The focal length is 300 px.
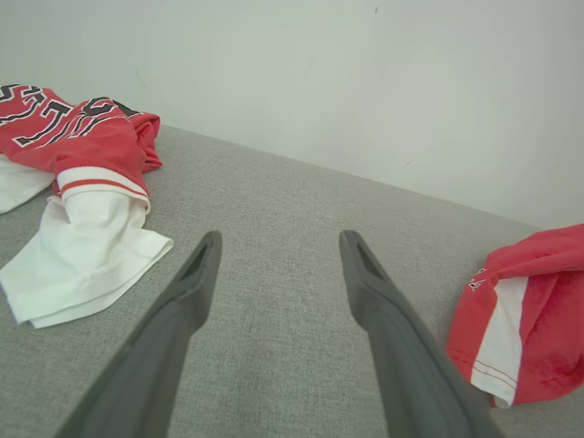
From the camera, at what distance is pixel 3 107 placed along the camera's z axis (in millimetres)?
238

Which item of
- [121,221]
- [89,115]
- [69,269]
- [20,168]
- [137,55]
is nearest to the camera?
[69,269]

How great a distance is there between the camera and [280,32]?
0.507 metres

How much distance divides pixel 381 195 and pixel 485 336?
0.239 meters

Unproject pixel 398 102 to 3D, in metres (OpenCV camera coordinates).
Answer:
(0.199, -0.219, 0.566)

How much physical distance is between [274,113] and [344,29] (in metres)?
0.182

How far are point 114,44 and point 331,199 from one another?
0.490 metres

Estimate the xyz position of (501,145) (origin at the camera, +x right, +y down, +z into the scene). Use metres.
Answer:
(0.424, -0.149, 0.608)

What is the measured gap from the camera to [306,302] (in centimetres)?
20.2

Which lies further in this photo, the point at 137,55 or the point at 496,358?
the point at 137,55

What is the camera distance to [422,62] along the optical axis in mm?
536

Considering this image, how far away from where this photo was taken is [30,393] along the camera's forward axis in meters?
0.120

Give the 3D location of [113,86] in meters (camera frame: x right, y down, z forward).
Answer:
(-0.336, -0.250, 0.534)

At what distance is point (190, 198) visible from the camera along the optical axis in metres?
0.261

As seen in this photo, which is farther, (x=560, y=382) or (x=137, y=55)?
(x=137, y=55)

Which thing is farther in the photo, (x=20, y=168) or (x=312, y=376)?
(x=20, y=168)

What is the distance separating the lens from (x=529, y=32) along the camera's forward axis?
0.514 m

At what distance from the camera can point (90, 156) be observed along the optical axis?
0.186 metres

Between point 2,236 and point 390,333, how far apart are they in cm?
24.4

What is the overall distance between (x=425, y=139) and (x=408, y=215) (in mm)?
312

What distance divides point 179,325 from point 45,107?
295mm

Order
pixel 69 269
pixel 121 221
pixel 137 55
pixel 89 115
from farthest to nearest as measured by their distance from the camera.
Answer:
pixel 137 55, pixel 89 115, pixel 121 221, pixel 69 269

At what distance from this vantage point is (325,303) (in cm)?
20.5
